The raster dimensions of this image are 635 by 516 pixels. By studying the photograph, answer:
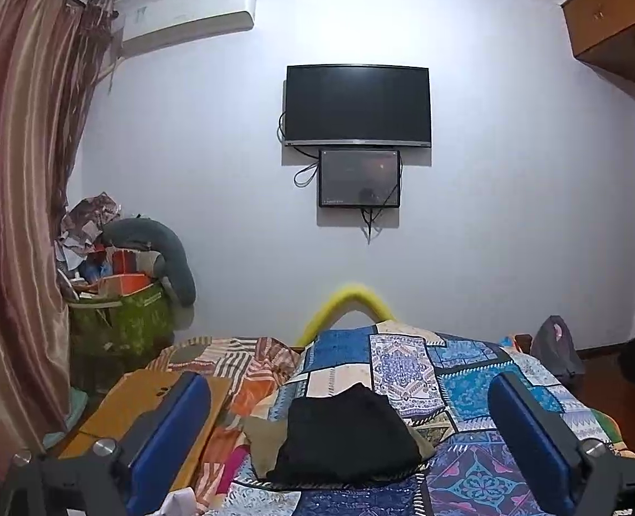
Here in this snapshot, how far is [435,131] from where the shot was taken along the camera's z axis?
1.635 metres

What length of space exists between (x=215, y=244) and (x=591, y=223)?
226.6cm

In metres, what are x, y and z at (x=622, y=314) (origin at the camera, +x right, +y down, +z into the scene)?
(2.161, 0.367, 1.686)

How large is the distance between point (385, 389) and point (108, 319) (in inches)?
51.42

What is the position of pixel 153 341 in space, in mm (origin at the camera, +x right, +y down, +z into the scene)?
(-835, 405, 1551)

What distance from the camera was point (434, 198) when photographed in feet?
5.530

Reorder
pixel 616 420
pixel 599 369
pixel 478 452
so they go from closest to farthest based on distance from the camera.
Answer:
pixel 478 452, pixel 616 420, pixel 599 369

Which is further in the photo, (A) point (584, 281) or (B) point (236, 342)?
(A) point (584, 281)

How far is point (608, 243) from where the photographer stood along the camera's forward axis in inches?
64.15

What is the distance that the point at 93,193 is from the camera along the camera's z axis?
1.785 metres

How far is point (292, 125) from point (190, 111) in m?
0.621

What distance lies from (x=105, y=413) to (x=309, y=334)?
4.002ft

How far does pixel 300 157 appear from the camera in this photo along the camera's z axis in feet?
5.592

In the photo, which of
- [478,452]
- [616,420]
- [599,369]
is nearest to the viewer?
[478,452]

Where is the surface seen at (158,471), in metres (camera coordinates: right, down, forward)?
(-0.049, 0.061, 0.078)

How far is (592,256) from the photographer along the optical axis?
165.4 centimetres

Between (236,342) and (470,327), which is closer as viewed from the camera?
(236,342)

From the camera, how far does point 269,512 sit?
39.4 centimetres

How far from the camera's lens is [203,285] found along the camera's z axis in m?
1.819

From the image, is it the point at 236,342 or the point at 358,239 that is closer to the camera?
the point at 236,342

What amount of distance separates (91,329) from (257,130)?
1314 mm

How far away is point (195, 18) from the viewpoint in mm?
1488

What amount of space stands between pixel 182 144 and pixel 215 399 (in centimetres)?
143.3
